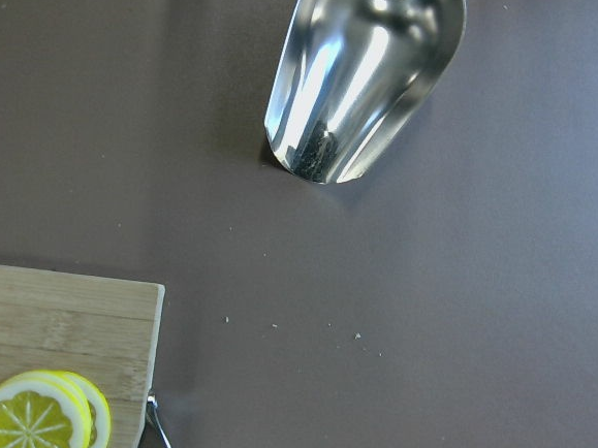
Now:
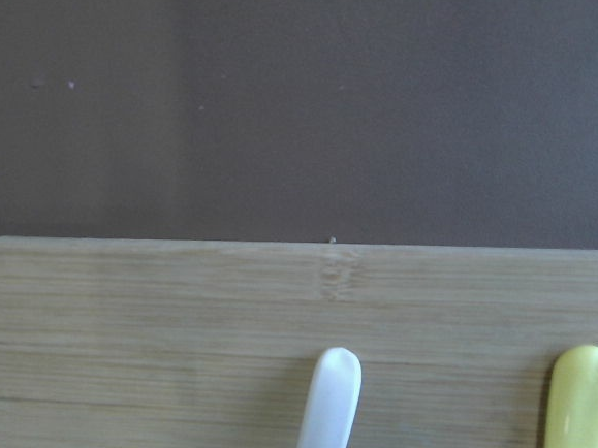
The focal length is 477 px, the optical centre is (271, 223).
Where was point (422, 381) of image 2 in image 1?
out of view
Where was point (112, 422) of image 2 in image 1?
out of view
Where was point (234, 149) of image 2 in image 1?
out of view
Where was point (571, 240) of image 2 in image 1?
[1, 259]
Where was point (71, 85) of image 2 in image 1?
out of view
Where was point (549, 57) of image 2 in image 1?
[3, 145]
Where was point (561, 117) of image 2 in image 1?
[6, 182]
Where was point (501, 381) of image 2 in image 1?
out of view
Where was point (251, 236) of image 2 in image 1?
out of view
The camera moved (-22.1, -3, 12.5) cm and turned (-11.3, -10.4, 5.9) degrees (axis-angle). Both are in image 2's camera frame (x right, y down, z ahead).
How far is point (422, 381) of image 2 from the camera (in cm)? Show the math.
In image 1: out of view, so can't triangulate
Depth ~ 17.6 cm
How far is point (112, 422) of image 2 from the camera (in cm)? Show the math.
In image 1: out of view, so can't triangulate
Depth ~ 18.9 cm
